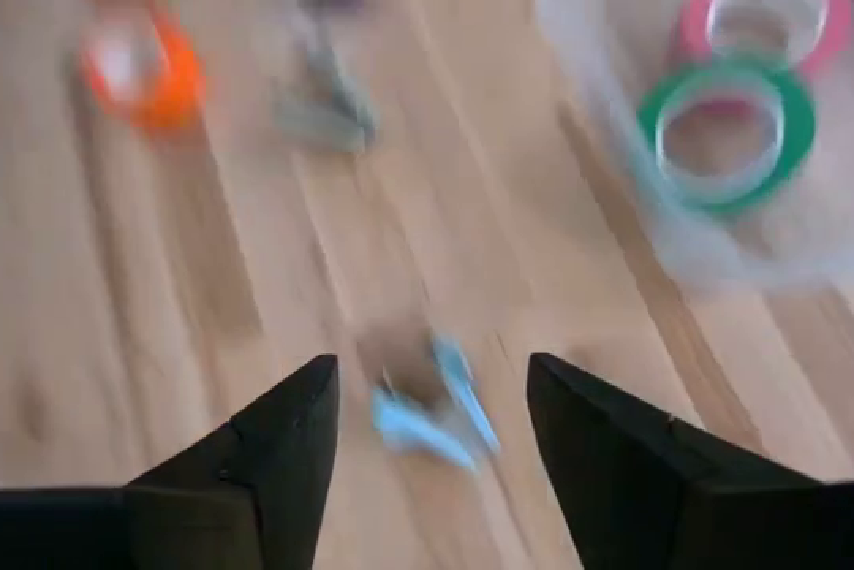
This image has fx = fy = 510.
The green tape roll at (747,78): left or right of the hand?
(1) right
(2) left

1

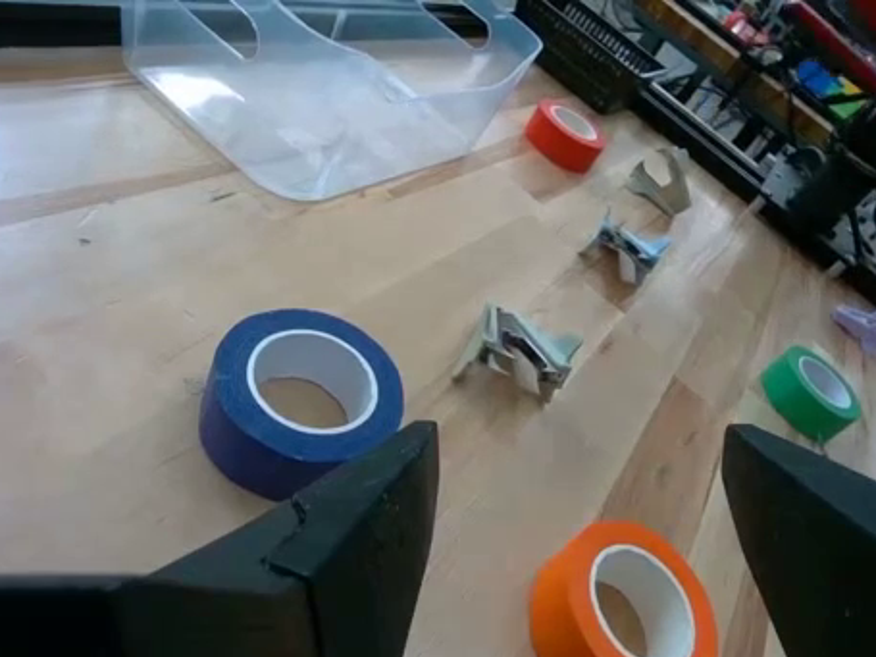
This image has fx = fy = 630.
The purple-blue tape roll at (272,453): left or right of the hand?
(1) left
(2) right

1

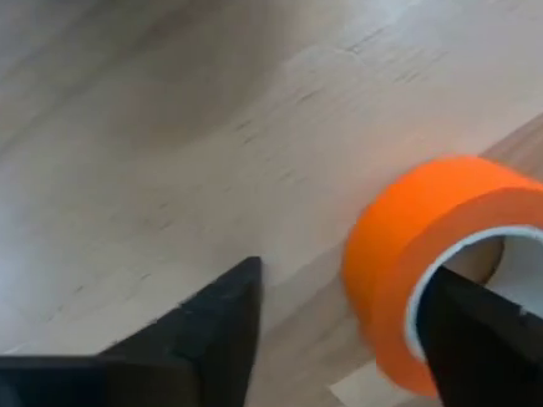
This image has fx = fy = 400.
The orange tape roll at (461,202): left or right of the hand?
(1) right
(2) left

1

